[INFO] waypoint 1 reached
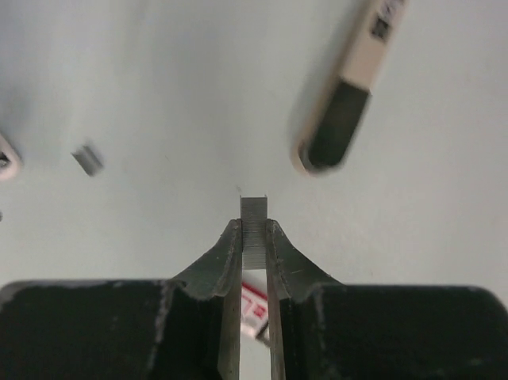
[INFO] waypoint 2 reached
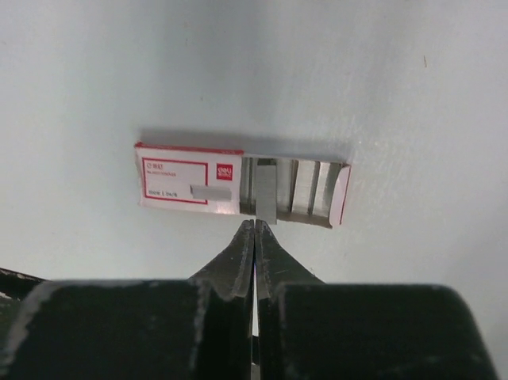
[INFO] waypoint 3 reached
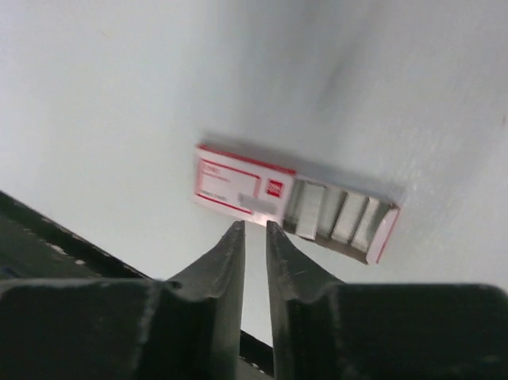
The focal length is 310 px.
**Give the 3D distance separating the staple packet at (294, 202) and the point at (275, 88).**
7.0 centimeters

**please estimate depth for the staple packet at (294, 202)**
19.3 centimeters

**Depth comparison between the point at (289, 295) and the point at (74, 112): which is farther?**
the point at (74, 112)

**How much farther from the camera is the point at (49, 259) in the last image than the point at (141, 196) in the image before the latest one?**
8.8 centimeters

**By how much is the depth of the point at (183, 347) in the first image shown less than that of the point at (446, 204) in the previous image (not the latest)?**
14.0 centimeters

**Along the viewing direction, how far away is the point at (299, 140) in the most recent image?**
19.1 centimeters

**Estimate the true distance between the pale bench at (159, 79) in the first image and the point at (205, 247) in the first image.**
15.3 centimeters

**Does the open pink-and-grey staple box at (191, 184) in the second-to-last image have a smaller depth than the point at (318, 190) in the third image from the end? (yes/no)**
yes

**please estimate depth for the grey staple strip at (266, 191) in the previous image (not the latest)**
18.7 centimeters

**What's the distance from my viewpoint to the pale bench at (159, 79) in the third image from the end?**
26.5 centimeters

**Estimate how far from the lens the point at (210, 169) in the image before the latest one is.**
18.5 centimeters

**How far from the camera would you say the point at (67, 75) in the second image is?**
19.0 centimeters

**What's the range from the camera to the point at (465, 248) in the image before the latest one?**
19.1 centimeters

